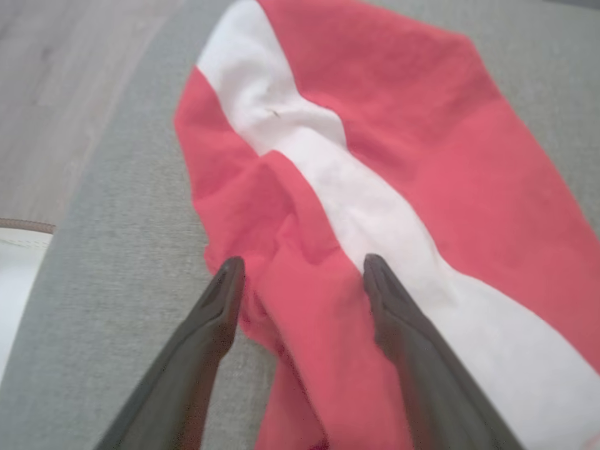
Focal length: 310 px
The garment located at (x=464, y=175) sits 0.132 m from the camera.
The point at (x=157, y=135) sits 0.179 m from the camera.
The point at (x=546, y=130) sits 0.158 m from the camera.
The point at (x=125, y=189) sits 0.166 m from the camera.
The point at (x=437, y=69) sits 0.139 m from the camera.
